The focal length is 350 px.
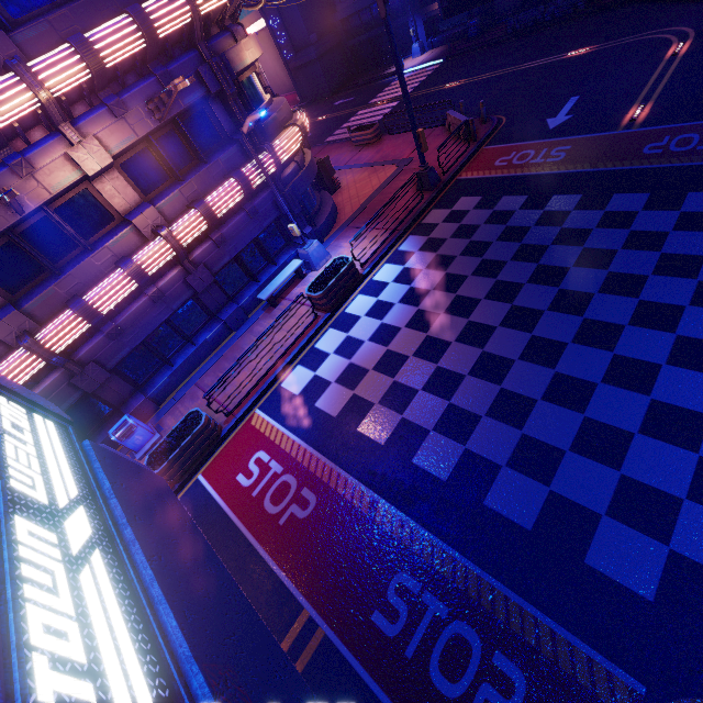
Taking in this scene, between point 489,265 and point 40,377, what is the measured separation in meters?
14.9

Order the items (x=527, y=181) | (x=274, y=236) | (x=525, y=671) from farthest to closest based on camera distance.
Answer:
(x=274, y=236) → (x=527, y=181) → (x=525, y=671)

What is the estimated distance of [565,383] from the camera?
8148 millimetres

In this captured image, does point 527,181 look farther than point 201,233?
Yes

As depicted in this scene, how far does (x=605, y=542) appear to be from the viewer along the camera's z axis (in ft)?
20.0

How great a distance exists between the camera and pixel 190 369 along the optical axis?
14.3m

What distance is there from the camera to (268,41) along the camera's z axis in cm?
4022

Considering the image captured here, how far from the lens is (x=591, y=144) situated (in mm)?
13734

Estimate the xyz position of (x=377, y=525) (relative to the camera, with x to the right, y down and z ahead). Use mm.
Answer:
(574, 3872, 7816)

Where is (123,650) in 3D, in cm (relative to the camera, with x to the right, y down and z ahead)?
(-79, 104, 122)

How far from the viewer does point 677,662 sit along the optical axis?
4.98m

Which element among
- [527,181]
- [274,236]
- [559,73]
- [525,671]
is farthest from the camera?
[559,73]

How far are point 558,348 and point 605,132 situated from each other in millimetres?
11098

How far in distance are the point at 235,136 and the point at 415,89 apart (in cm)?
2166

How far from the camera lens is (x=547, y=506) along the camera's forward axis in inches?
266

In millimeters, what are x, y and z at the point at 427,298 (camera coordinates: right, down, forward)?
(2579, -1800, 11875)

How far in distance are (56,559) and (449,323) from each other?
10400 millimetres

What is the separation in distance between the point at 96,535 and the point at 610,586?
291 inches

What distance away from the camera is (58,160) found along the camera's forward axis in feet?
32.6

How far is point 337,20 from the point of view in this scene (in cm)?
3672

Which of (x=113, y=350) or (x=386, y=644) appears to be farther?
(x=113, y=350)

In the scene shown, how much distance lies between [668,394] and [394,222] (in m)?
11.6

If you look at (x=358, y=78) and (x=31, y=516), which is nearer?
(x=31, y=516)
